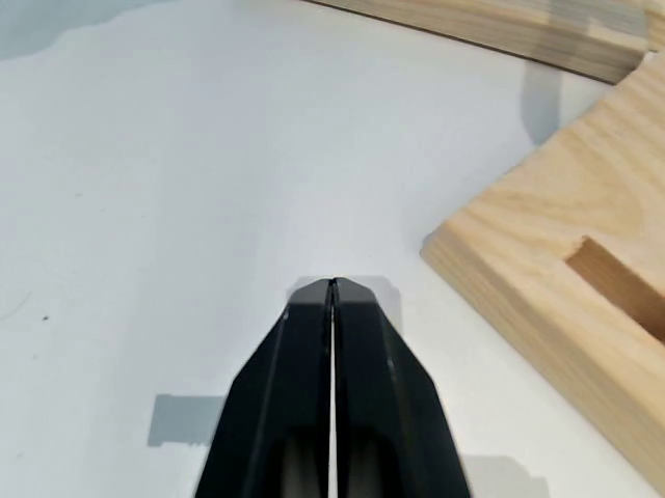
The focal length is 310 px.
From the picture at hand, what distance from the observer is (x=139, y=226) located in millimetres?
147

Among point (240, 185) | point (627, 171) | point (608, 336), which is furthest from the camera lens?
point (240, 185)

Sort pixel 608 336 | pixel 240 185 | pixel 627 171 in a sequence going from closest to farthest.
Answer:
pixel 608 336 → pixel 627 171 → pixel 240 185

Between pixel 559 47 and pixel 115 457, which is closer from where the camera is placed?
pixel 115 457

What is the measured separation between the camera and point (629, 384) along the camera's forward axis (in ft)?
0.276

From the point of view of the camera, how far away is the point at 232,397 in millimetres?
64

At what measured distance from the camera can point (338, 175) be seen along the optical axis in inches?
5.89

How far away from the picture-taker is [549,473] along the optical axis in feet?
0.334

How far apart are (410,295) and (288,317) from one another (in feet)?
0.216

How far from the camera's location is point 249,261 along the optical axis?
5.43 inches

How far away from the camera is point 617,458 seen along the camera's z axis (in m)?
0.101

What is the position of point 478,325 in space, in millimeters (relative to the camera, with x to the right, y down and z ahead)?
(56, 22, 120)

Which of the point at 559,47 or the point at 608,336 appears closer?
the point at 608,336

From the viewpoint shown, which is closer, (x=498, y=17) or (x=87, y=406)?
(x=87, y=406)

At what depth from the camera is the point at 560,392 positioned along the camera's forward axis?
0.108 metres

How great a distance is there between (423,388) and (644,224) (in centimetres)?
10.0

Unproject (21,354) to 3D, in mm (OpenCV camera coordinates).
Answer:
(-126, 35, 126)

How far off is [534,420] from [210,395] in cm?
11.5

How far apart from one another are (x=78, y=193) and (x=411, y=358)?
0.579 ft

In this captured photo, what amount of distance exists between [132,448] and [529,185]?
0.552 feet

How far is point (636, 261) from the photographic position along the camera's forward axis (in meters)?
0.097

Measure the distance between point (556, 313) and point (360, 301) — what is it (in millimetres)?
60

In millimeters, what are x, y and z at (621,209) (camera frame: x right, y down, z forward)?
(97, -19, 105)
